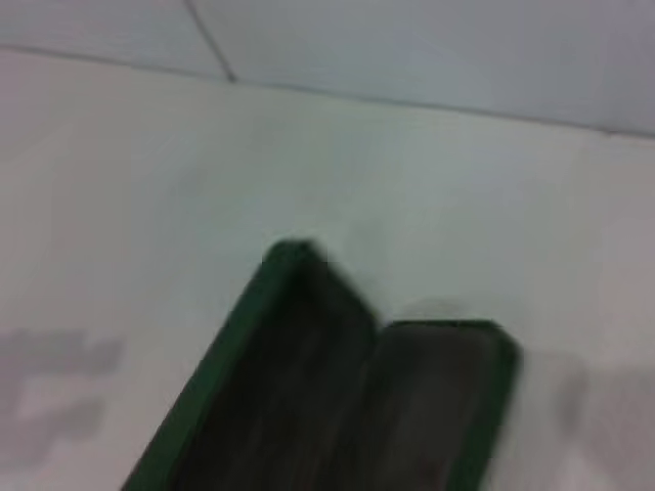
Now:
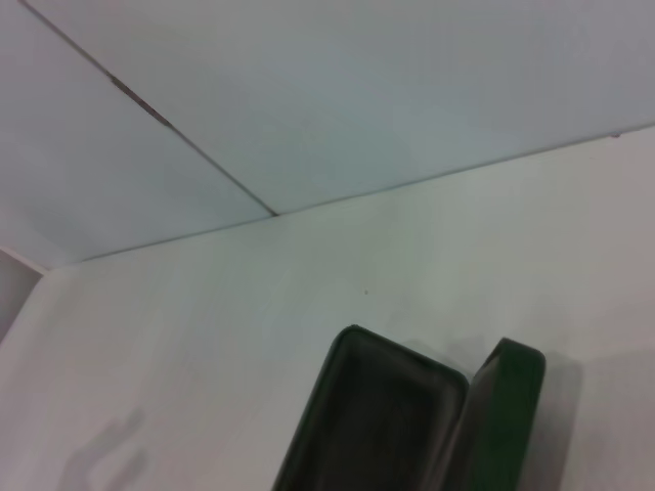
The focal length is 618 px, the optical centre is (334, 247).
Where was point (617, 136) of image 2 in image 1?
[599, 138]
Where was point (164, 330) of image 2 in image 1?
[64, 162]
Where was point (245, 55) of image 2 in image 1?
out of view
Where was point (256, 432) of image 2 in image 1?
[144, 303]
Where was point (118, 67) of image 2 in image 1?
out of view
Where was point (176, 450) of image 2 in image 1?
[49, 293]
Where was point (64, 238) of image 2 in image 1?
out of view
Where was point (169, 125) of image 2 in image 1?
out of view
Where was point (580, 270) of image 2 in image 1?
[521, 256]
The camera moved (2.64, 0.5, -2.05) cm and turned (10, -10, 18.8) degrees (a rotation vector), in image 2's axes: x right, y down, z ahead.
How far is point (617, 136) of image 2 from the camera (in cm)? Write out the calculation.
Same point in image 1: (599, 138)
Lens distortion: small
Corrected for the turn = (599, 138) rotated by (-10, 10, -18.8) degrees = (690, 138)
Shift in x = 690 - 617 = 73 px
Pixels from centre = 690 - 334 = 356 px
Depth = (focal length · move right - pixels from centre · move ahead) / shift = (618 · 2.64 - 356 · (-2.05)) / 73 = (1631.52 - (-729.8)) / 73 = 2361.32 / 73 = 32.3 cm
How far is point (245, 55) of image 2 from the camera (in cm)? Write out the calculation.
Same point in image 1: out of view, so can't triangulate
Depth ≈ 33.3 cm
